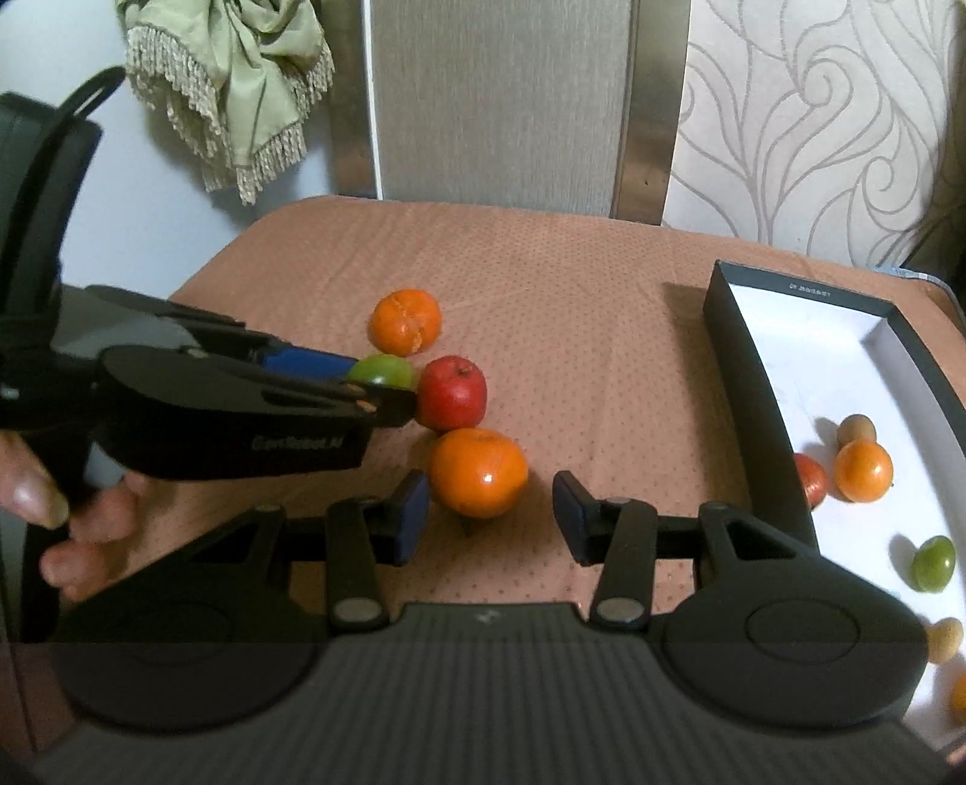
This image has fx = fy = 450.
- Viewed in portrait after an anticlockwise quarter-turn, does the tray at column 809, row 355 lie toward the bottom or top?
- Top
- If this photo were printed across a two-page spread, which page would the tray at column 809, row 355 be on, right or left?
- Right
